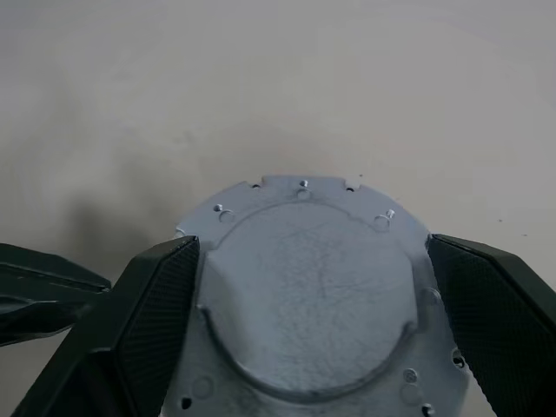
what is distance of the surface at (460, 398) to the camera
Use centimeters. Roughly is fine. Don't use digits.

seven centimetres

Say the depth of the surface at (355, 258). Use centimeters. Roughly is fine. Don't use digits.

nine centimetres

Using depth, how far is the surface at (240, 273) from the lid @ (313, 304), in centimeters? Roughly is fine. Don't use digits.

two centimetres

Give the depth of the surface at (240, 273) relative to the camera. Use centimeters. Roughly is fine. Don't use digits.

nine centimetres

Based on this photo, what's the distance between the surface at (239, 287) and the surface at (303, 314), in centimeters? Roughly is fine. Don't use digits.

two centimetres

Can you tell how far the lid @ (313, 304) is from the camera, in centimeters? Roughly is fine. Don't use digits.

eight centimetres

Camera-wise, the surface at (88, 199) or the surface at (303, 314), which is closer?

the surface at (303, 314)

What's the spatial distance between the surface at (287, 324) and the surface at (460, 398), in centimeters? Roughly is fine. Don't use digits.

four centimetres

